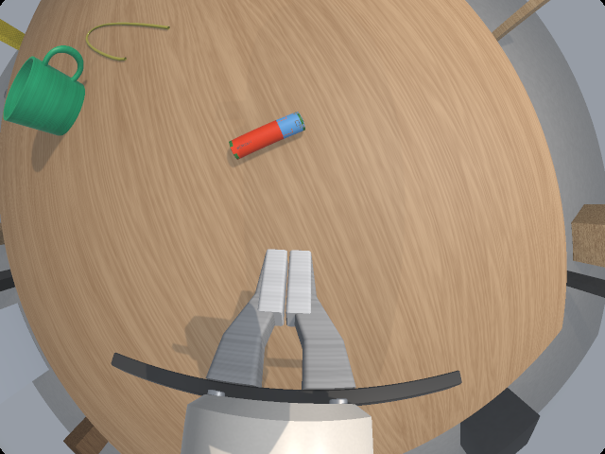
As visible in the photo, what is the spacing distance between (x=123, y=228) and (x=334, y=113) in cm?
24.7

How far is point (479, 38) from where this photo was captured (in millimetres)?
193

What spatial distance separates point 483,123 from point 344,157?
0.190 metres

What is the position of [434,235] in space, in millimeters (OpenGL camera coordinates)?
(132, -8, -208)

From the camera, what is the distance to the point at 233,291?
20.6 centimetres

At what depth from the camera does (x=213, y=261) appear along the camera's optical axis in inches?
8.04

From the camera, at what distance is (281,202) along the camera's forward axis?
0.664ft

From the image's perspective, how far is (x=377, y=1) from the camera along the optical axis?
188mm

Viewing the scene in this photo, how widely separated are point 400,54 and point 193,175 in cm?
25.7

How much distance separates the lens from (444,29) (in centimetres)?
19.2

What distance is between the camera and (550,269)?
21.8cm

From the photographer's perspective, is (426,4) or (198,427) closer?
(198,427)

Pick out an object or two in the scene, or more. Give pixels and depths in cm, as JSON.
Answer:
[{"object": "battery", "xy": [267, 135], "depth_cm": 18.1}]

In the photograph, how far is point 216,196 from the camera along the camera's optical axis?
0.658 ft

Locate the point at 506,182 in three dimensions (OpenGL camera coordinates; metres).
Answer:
(0.251, 0.055, -0.206)

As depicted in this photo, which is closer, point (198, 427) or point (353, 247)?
point (198, 427)

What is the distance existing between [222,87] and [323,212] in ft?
0.524
